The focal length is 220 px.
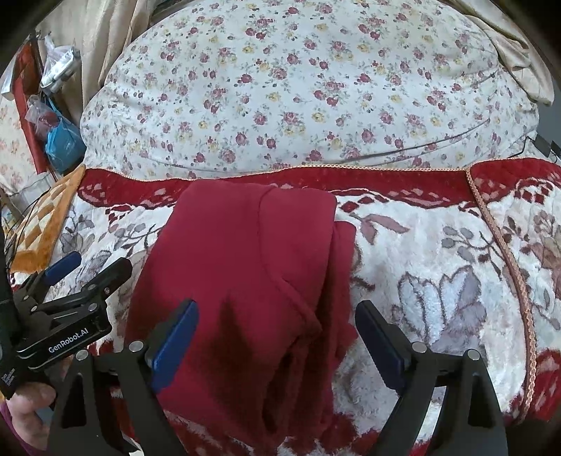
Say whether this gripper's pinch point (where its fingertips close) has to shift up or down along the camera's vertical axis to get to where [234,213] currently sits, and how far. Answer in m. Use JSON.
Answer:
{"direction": "up", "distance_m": 0.063}

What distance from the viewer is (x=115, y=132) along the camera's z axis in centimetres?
47.6

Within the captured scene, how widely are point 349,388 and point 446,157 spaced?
0.466 m

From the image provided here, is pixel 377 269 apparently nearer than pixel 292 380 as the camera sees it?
No

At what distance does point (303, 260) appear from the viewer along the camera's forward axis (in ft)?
0.507

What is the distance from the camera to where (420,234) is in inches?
9.29

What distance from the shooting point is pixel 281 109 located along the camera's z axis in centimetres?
37.7

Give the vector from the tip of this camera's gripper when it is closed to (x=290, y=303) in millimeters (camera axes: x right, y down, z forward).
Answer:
(7, 3, 3)

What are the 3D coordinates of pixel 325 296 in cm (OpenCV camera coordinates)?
(3.4, 3.9, 14.6)

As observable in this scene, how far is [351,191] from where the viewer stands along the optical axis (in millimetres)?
328

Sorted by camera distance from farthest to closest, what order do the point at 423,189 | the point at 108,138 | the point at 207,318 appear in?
the point at 108,138, the point at 423,189, the point at 207,318

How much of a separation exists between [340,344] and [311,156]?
0.358m

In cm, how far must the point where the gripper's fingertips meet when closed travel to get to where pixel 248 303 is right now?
2.3

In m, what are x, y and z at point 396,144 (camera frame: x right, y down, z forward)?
(0.236, -0.192, 0.347)

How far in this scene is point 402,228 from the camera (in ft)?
0.815

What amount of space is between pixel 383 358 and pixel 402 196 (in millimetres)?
306

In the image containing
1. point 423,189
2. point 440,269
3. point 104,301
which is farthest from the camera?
point 423,189

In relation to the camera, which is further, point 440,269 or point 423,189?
point 423,189

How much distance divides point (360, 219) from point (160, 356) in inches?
10.38

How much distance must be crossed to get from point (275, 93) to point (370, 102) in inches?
7.64

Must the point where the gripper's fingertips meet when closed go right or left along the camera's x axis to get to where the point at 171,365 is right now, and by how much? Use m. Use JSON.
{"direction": "left", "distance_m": 0.045}

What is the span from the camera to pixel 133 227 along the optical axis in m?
0.342

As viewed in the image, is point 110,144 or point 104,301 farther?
point 110,144

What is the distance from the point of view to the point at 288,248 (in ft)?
0.536

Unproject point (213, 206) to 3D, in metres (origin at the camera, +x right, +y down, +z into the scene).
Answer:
(-0.067, -0.037, 0.219)

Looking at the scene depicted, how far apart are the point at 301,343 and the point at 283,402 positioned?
42mm

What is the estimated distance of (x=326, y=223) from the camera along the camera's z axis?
17.8 cm
